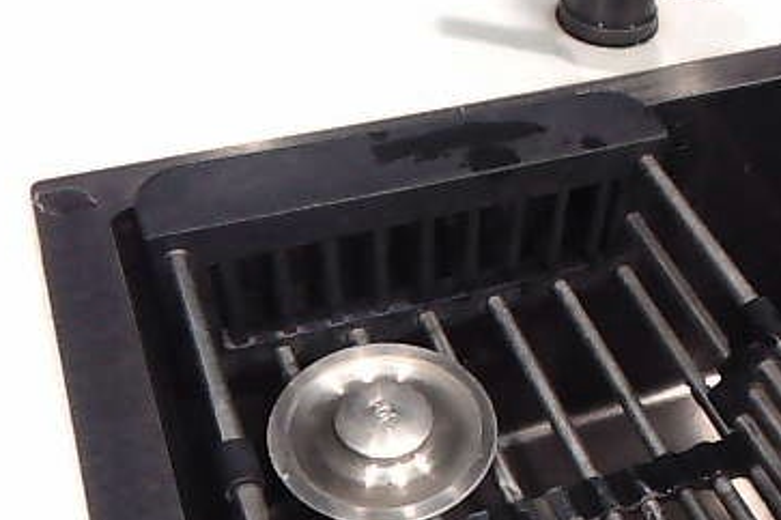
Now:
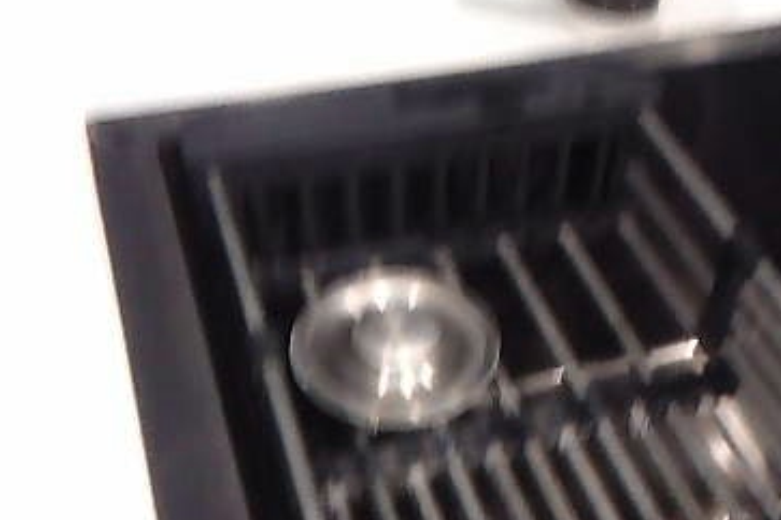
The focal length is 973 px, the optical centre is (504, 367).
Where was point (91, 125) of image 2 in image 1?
[36, 191]
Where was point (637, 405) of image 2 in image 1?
[650, 495]
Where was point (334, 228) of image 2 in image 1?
[312, 297]
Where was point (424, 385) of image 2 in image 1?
[417, 473]
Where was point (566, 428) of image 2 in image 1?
[574, 519]
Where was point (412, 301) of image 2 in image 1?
[401, 383]
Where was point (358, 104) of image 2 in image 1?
[333, 159]
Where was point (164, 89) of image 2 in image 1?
[117, 145]
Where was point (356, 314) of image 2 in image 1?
[338, 393]
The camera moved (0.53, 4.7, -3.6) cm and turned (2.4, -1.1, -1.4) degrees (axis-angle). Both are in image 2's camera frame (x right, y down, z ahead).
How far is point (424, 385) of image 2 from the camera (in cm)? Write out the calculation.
Match in image 1: (417, 473)
Lens distortion: small
Without the rotation = (417, 473) rotated by (-2.4, 1.1, 1.4) degrees = (432, 512)
Disparity in y = 512 - 385 = 127 px
Pixels from centre = 512 - 367 = 145 px
Depth = (focal length * move down - pixels from centre * move ahead) / disparity = (973 * 4.7 - 145 * (-3.6)) / 127 = (4573.1 - (-522)) / 127 = 5095.1 / 127 = 40.1 cm
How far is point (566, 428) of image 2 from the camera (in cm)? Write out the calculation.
Match in image 1: (574, 519)
Lens distortion: small
Without the rotation = (574, 519) rotated by (-2.4, 1.1, 1.4) degrees = (589, 563)
Disparity in y = 563 - 428 = 135 px
Pixels from centre = 563 - 367 = 196 px
Depth = (focal length * move down - pixels from centre * move ahead) / disparity = (973 * 4.7 - 196 * (-3.6)) / 135 = (4573.1 - (-705.6)) / 135 = 5278.7 / 135 = 39.1 cm
